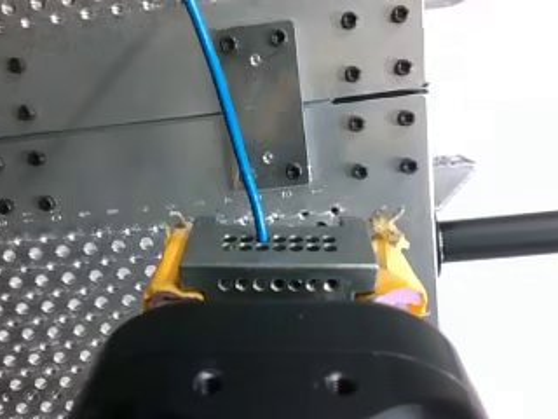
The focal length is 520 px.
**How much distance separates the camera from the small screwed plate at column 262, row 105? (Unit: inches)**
14 inches

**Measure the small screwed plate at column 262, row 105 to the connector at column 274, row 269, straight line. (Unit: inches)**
10 inches

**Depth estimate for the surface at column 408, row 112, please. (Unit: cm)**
34 centimeters

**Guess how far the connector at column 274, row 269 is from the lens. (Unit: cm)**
11 centimeters

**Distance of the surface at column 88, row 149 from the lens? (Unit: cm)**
37 centimeters

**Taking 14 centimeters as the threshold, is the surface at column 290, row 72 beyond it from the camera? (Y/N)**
Y

